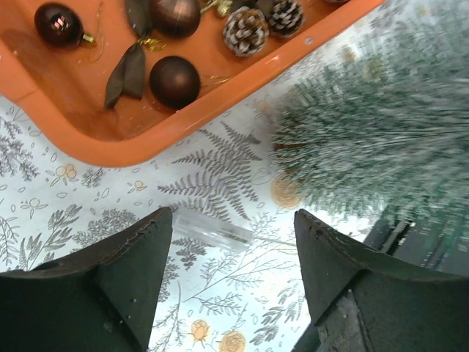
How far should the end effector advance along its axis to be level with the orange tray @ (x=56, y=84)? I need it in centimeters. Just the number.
10.5
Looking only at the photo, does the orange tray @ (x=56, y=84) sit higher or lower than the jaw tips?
Higher
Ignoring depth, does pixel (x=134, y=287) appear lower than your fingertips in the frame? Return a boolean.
True
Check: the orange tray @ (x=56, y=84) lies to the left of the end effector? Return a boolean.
True
